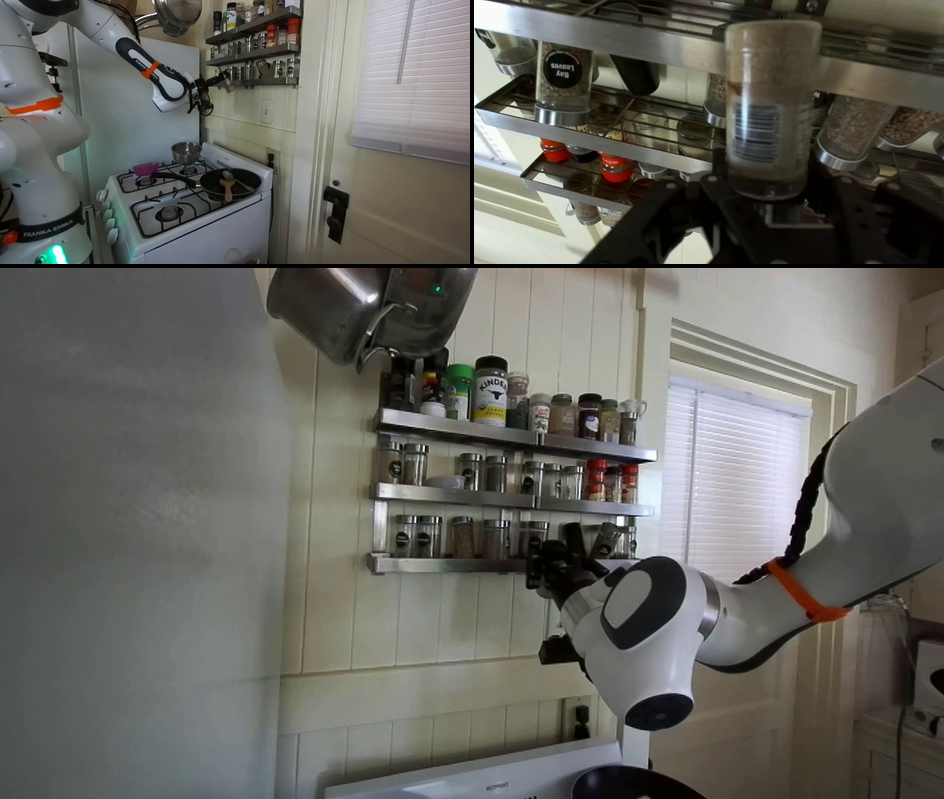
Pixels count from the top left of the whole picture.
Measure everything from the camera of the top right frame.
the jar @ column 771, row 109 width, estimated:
0.039 meters
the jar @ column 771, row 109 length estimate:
0.080 meters
